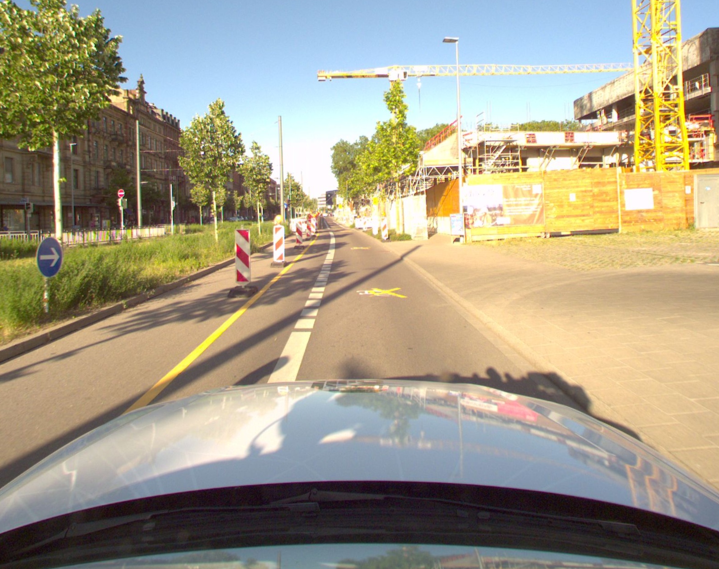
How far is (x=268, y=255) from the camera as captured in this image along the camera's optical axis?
642 inches

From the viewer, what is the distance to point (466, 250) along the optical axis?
15282mm

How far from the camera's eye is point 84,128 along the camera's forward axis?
7576 millimetres

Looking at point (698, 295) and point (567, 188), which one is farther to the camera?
point (567, 188)

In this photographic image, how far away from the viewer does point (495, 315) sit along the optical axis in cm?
640

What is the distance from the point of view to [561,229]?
18353 millimetres

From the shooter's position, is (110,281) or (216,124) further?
(216,124)

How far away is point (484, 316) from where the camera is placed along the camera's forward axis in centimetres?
646

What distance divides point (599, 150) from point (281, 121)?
27.0 meters

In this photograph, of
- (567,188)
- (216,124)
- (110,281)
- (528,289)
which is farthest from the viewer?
(567,188)

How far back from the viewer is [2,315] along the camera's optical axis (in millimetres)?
5771

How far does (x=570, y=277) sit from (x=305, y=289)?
17.0ft

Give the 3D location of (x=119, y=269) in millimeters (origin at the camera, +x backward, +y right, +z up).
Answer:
(-7682, -4237, 276)

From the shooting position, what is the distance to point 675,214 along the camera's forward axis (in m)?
18.6

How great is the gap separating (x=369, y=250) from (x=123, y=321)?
12.2 m

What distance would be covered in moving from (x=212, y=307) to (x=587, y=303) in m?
5.70

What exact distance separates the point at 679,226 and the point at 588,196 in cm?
409

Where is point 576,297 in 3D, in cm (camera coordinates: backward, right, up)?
(-703, 330, -17)

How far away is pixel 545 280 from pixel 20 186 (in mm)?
48505

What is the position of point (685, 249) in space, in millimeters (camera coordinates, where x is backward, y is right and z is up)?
(-11943, 8513, 965)

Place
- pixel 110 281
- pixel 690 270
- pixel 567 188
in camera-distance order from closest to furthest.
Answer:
pixel 110 281 → pixel 690 270 → pixel 567 188

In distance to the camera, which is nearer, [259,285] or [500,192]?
[259,285]

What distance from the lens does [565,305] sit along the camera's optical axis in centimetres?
658
